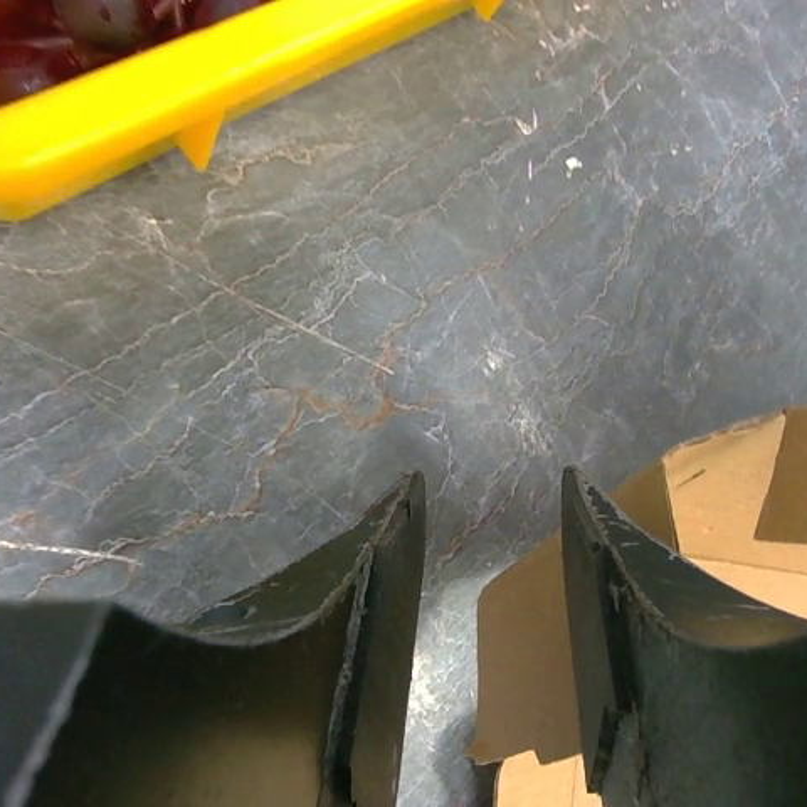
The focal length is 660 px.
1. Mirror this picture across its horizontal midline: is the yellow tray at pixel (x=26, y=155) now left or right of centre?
left
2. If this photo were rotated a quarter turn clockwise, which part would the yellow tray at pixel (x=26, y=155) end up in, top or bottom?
top
